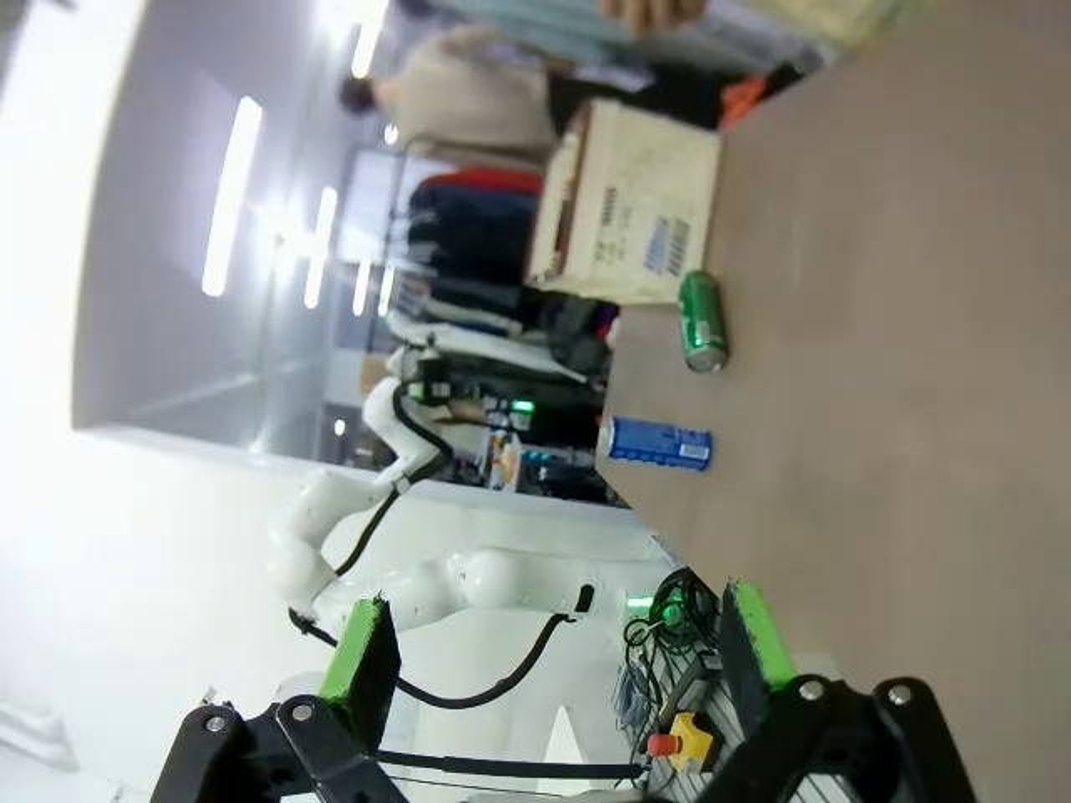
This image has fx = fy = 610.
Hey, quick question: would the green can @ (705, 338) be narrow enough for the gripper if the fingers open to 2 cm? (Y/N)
N
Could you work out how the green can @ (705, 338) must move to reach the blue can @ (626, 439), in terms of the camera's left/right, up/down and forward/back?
9.3 cm left / 11.6 cm down / 0.2 cm forward
